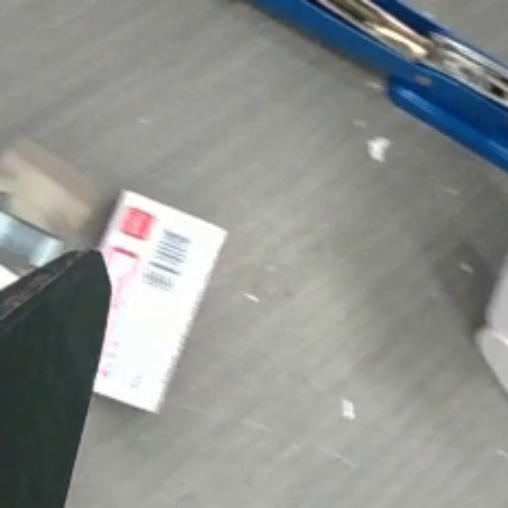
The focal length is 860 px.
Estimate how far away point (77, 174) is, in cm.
31.3
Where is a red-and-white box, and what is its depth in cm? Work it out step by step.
Position in the image: (156, 248)
Edges: (102, 396), (175, 208)
Apparent size = √((175 - 102)² + (396 - 208)²) = 202 px
Real size ≈ 6.8 cm
Depth = focal length × real size / apparent size = 860 × 6.8 / 202 = 29.0 cm
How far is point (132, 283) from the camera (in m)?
0.30
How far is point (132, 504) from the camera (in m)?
0.30
